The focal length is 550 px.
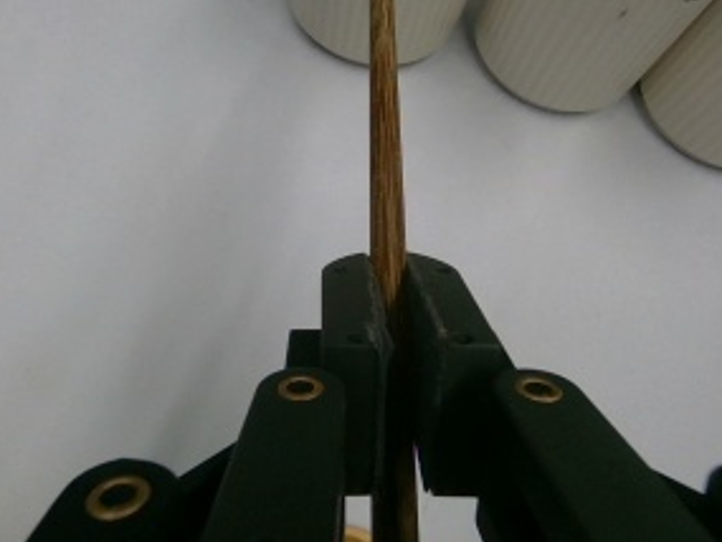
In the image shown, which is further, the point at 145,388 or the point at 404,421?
the point at 145,388

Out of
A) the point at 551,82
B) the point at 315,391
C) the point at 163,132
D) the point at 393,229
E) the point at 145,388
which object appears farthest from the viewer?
the point at 551,82

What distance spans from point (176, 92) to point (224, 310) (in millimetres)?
106

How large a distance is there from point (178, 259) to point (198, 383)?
0.163 ft

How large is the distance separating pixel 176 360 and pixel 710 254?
9.33 inches

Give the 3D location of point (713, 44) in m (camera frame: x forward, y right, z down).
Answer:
(0.237, 0.149, -0.096)

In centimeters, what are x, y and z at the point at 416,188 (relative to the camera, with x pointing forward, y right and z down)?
(24.3, 2.4, -3.6)

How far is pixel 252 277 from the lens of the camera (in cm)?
21.4

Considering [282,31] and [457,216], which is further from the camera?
[282,31]

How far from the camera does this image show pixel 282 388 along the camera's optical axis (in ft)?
0.228

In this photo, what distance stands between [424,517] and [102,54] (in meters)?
0.236

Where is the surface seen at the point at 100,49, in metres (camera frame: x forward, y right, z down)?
(0.244, -0.119, -0.101)

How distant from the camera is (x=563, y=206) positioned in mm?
253

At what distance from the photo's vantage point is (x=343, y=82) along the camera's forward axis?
0.259 metres

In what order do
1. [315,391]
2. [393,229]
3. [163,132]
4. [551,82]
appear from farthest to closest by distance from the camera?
1. [551,82]
2. [163,132]
3. [393,229]
4. [315,391]

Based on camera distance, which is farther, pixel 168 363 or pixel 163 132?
pixel 163 132

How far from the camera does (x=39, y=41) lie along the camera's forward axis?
0.240 metres

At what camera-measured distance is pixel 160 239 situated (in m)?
0.214

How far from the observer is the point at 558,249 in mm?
244

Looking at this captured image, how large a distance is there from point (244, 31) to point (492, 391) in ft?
0.792

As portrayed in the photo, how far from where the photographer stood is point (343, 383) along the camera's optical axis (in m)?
0.075

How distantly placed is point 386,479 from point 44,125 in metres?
0.218

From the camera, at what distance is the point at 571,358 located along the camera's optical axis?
0.224 m
